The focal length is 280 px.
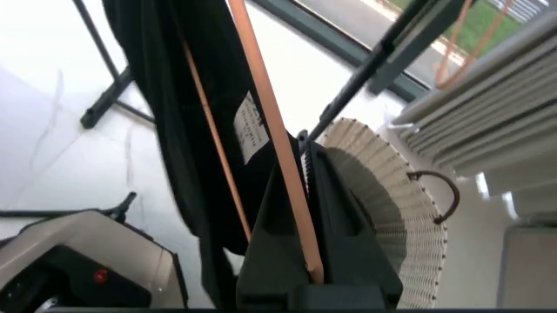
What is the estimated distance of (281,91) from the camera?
1.39 metres

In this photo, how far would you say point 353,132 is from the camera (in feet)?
3.48

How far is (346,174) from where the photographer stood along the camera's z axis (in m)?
1.21

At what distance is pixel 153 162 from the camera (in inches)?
45.67

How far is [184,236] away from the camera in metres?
1.08

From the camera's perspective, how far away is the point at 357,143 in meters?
1.10

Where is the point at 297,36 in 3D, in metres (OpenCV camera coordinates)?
(0.110, -0.645, 1.520)

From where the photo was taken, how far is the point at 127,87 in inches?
48.32

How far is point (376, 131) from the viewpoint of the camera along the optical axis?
1.45 metres

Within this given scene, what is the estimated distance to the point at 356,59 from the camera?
1455 millimetres
